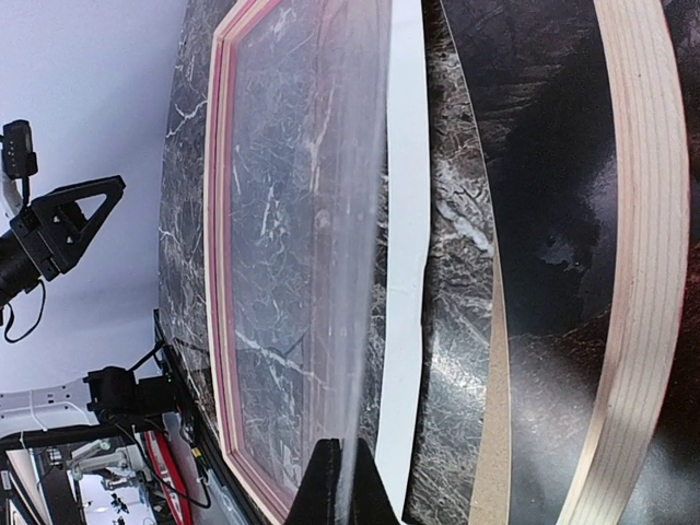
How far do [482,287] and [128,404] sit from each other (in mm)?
542

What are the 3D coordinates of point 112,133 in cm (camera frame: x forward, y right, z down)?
(53.3, -38.9, -22.1)

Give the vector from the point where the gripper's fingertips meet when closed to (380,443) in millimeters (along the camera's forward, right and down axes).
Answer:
(85, 20, 41)

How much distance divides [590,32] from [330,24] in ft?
0.501

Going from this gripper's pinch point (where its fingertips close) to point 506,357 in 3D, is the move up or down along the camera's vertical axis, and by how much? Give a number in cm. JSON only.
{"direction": "up", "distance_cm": 1.9}

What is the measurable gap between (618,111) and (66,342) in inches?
32.72

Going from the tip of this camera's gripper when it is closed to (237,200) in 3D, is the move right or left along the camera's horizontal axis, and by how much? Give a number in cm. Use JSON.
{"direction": "left", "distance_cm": 8.7}

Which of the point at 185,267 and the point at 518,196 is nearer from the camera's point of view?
the point at 518,196

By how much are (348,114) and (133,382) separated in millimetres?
534

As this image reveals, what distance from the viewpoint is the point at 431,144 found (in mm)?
145

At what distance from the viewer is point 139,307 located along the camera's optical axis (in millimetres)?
673

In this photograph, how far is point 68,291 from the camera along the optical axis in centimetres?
57.2

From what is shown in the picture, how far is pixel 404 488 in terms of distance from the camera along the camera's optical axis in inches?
6.46

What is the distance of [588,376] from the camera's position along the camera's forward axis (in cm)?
9.6

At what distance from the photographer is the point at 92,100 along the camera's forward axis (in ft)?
1.620

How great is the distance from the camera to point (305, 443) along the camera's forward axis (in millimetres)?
240

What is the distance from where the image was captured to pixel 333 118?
0.194m

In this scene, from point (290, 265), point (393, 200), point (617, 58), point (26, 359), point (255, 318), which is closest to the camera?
point (617, 58)

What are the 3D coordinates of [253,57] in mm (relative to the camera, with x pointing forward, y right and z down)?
(275, -73, -172)

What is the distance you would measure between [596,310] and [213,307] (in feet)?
1.032

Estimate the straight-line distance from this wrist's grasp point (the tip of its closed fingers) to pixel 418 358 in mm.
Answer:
73

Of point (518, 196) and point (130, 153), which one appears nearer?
point (518, 196)

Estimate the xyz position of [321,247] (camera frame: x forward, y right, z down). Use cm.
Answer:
(21.0, -1.1, -0.9)

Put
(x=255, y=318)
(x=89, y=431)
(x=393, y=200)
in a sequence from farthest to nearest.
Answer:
(x=89, y=431)
(x=255, y=318)
(x=393, y=200)

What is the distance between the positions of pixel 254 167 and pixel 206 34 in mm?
263

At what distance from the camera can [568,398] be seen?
0.101m

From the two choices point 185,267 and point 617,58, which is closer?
point 617,58
